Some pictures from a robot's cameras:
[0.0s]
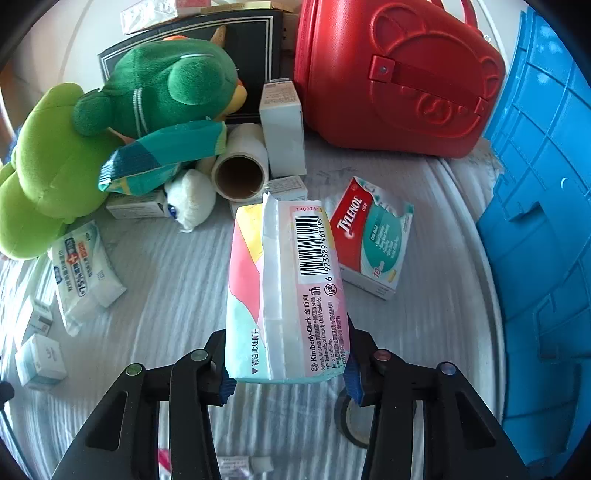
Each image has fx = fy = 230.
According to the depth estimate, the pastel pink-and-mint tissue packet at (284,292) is 78 millimetres from the camera.
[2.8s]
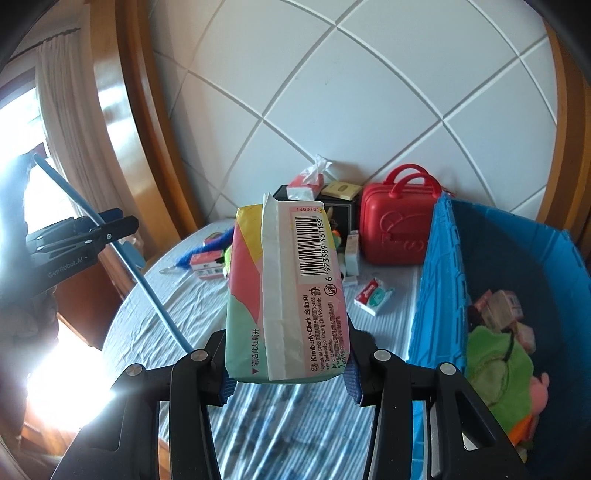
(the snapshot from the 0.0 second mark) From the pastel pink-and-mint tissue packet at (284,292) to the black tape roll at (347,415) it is 101 millimetres.
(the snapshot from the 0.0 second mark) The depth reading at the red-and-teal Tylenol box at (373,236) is 178 millimetres.
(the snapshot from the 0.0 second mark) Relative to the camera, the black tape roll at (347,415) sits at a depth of 112 millimetres.
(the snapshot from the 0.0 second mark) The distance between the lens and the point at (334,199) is 220 millimetres.
